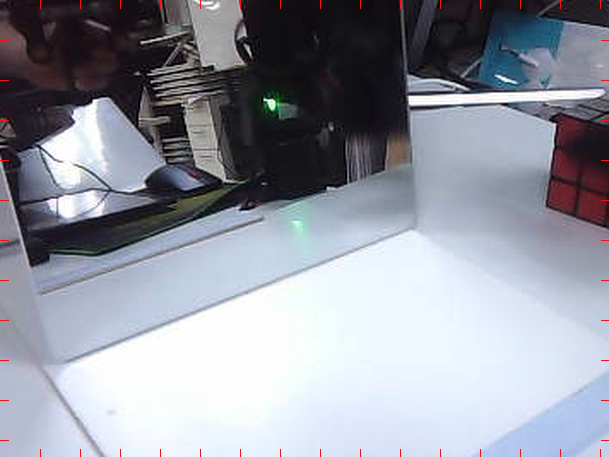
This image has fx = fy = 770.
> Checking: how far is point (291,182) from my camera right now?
0.354 m.
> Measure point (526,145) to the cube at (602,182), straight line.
0.128 m.
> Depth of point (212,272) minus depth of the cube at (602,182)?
-0.061 m.
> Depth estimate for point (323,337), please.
0.329 m.
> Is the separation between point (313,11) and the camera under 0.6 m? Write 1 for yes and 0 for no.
1
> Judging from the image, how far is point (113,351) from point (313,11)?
0.165 m.
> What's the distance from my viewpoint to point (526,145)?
0.530 m.
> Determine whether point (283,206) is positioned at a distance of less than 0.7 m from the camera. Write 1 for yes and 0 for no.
1
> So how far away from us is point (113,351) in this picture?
0.325 m.
